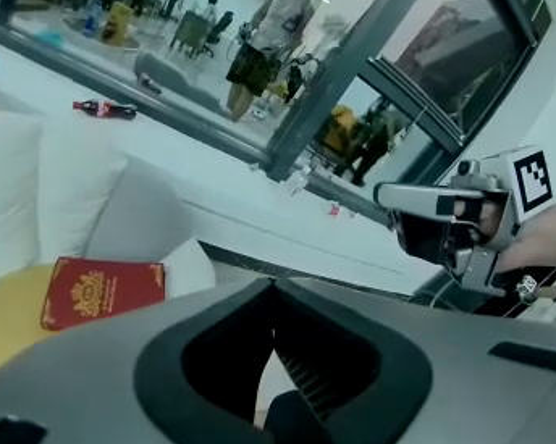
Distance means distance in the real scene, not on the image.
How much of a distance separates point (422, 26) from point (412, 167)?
3.115ft

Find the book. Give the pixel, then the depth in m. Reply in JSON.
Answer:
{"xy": [102, 293], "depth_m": 0.473}

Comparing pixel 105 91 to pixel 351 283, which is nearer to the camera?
pixel 105 91

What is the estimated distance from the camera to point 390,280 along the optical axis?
4.654 ft

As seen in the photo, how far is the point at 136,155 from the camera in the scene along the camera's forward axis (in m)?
0.677

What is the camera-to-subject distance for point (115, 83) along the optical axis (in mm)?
758

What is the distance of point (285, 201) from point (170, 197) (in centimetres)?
50.8

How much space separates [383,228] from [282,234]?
738 mm

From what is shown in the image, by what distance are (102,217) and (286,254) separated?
749 millimetres

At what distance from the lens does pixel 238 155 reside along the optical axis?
1.026 meters

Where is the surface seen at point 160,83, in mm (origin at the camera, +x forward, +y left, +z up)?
(1108, 651, 733)

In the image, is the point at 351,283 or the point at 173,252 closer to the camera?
the point at 173,252

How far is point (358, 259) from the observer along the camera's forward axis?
3.911ft

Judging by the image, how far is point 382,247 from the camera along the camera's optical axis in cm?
125.5

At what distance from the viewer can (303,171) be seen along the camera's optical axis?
915mm

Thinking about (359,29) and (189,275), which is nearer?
(189,275)

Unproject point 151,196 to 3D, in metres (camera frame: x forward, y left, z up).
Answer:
(0.602, 0.333, 0.056)

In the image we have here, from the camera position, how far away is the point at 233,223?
93.7 cm
